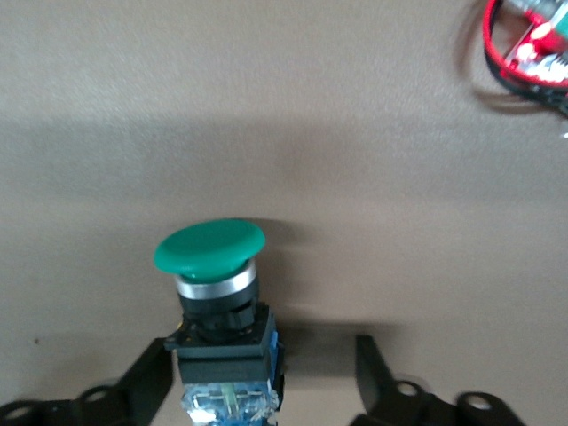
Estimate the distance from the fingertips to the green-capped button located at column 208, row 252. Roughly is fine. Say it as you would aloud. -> Seven centimetres
